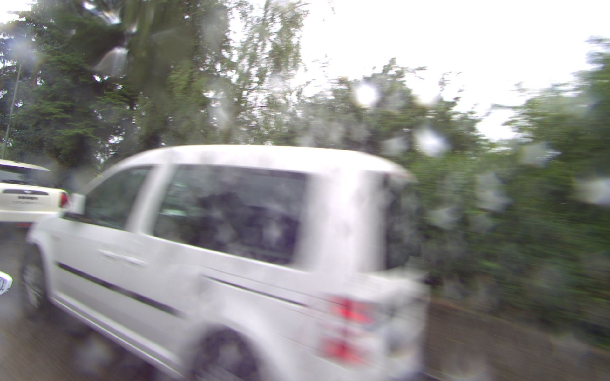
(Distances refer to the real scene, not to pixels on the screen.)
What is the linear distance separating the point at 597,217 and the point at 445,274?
227 cm

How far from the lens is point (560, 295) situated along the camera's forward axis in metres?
3.96

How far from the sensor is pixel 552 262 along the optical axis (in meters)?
4.16

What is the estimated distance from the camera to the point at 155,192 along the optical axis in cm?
234

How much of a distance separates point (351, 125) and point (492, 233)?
9.84 ft

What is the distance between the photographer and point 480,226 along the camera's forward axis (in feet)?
16.0

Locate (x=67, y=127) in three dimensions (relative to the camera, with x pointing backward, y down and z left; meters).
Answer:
(-12.30, -2.70, 9.37)

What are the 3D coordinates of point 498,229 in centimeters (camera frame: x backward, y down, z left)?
(-475, 44, -291)

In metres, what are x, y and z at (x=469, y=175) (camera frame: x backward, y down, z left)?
(-5.04, -0.36, -2.62)

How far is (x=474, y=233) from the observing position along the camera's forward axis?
16.2 ft

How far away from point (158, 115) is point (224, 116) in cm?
307

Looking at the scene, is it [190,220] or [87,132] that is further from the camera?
[87,132]

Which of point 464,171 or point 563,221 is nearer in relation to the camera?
point 563,221

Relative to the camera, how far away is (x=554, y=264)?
4143mm

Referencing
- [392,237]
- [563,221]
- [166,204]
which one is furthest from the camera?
[563,221]

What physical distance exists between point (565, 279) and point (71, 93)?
50.3ft

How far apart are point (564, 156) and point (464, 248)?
2.70 meters

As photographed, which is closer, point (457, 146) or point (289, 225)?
point (289, 225)

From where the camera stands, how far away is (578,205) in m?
4.63

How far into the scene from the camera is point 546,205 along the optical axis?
463 centimetres

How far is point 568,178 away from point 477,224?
141cm

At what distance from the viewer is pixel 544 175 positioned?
14.9 ft

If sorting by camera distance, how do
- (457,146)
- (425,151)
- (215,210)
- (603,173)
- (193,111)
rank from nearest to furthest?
(215,210) < (603,173) < (457,146) < (425,151) < (193,111)
